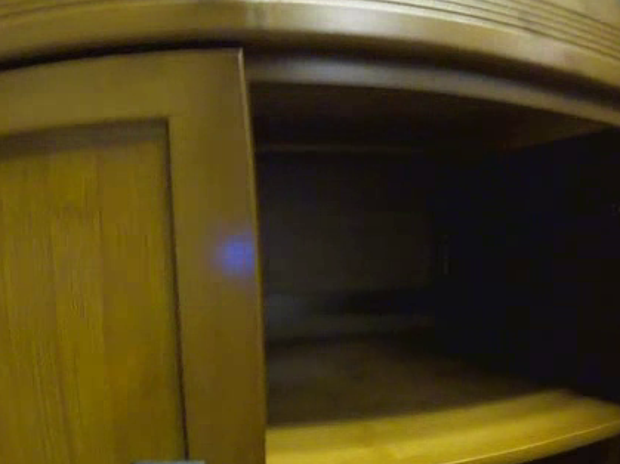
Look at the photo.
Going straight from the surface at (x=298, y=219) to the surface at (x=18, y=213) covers 0.416 m.
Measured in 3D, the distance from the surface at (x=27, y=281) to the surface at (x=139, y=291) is 0.048 m.
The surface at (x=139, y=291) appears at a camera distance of 0.176 m.
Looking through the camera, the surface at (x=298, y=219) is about 0.567 m away.
